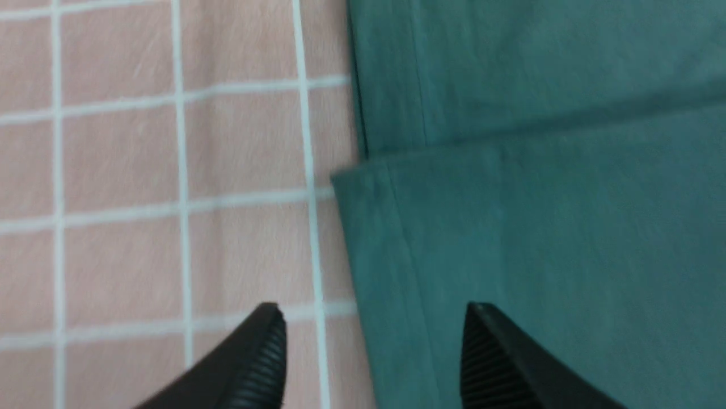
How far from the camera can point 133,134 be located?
187 millimetres

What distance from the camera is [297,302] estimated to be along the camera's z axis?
17.5cm

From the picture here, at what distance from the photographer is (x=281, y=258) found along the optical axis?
0.177m

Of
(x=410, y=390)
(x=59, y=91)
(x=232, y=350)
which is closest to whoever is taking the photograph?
(x=232, y=350)

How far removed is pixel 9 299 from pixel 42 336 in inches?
0.73

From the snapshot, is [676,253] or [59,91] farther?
[59,91]

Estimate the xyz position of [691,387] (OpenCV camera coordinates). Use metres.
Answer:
(0.103, 0.056, 0.163)

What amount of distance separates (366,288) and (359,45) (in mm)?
87

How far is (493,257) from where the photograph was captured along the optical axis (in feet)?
0.566

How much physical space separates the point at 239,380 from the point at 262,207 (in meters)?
0.103

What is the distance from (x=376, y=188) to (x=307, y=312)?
0.159 feet

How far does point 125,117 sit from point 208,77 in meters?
0.034

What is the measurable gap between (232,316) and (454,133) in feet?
0.325

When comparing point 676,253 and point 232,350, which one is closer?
point 232,350

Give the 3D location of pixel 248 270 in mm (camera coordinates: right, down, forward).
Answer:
(-40, 21, 177)

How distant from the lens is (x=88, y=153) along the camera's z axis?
18.7 cm

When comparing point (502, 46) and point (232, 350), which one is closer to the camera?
point (232, 350)

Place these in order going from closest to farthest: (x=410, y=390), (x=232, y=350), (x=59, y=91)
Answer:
(x=232, y=350) → (x=410, y=390) → (x=59, y=91)

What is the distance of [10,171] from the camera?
0.616 feet

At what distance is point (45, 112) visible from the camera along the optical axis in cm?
19.0

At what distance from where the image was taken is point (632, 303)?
16.8cm

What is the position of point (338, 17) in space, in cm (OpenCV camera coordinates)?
(-1.0, -7.0, 18.7)

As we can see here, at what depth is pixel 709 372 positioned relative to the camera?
0.535 ft
